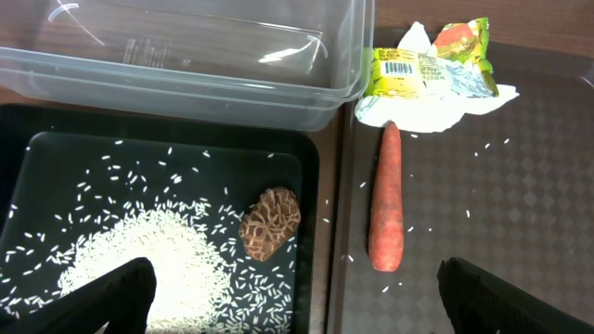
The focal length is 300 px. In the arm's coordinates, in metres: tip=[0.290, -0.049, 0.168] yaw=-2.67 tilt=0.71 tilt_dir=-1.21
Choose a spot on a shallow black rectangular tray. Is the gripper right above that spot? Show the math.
Shallow black rectangular tray: pixel (25, 121)
Going straight down, the gripper lands at: (277, 254)
Offset right in the image ≈ -0.217 m
Offset up in the image ≈ 0.106 m
Image right, in the arm's axes = (cos(yaw), sin(yaw)) = (cos(-2.67), sin(-2.67)) = (-0.891, -0.454)
Image up, in the arm's axes = (-sin(yaw), cos(yaw)) = (0.454, -0.891)
Move = offset right × image right + offset up × image up = -0.217 × (-0.891, -0.454) + 0.106 × (0.454, -0.891) = (0.241, 0.004) m
New position = tip + move = (0.290, -0.049) + (0.241, 0.004) = (0.531, -0.045) m
Distance to move = √(0.241² + 0.004²) = 0.241 m
Lined up (within 0.02 m)? 0.241 ≥ 0.02, so no
